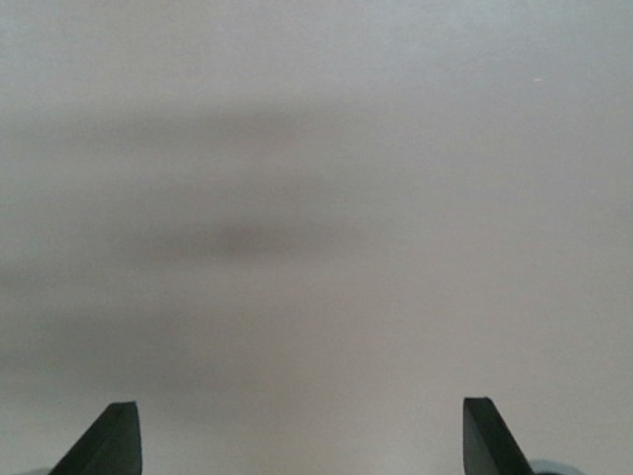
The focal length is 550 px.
[request] What's the spatial distance between the surface at (255, 343) and the surface at (299, 285)?
[reply] 7.4 cm
[request] Which is nearer to the camera, would you say: the surface at (545, 88) or the surface at (255, 343)?
[reply] the surface at (545, 88)
[request] The surface at (581, 263) is how far from the camera?
[reply] 48.9 cm
